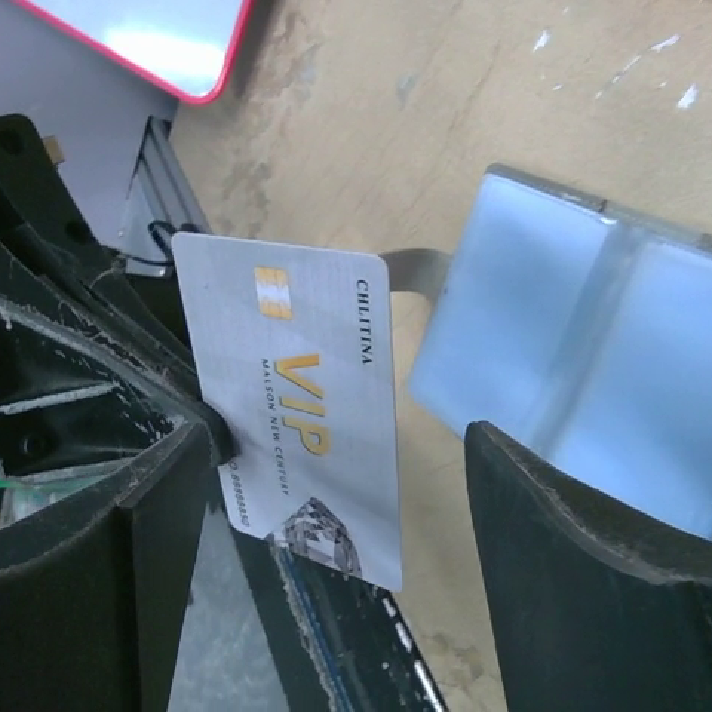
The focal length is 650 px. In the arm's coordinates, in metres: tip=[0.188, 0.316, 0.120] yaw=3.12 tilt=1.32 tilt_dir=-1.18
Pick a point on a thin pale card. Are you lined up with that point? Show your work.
Thin pale card: pixel (285, 303)
Spot straight below the gripper: (335, 432)
Error right in the picture ≈ 0.012 m (measured parallel to the ground, though from here the point appears left of the landing spot)
Error up in the picture ≈ 0.024 m
Picture right, in the arm's axes = (cos(yaw), sin(yaw)) = (cos(3.12), sin(3.12)) = (-1.000, 0.022)
Picture up, in the arm's axes = (-sin(yaw), cos(yaw)) = (-0.022, -1.000)
Move = error right · picture right + error up · picture up = 0.012 · (-1.000, 0.022) + 0.024 · (-0.022, -1.000) = (-0.013, -0.024) m
Goal = tip + move = (0.188, 0.316) + (-0.013, -0.024) = (0.175, 0.292) m
Distance to move = √((-0.013)² + (-0.024)²) = 0.027 m
Lined up (within 0.02 m)? 0.027 ≥ 0.02, so no
